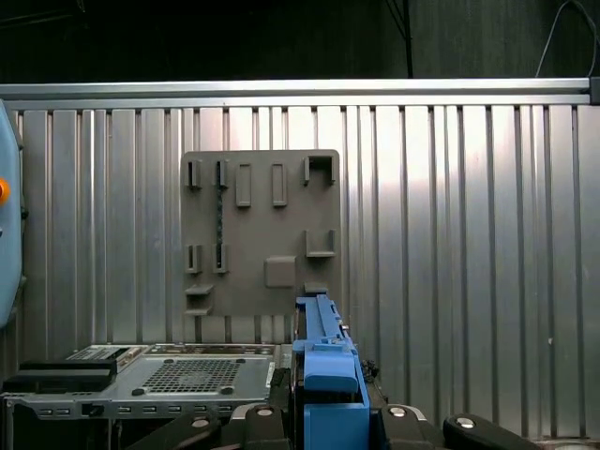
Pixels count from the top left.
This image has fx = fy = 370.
more remote of the spot at pixel (331,57) and the spot at pixel (581,99):
spot at pixel (331,57)
the spot at pixel (78,205) distance from lens (centimeters):
49.6
the spot at pixel (220,196) z-depth (centimeters):
47.6
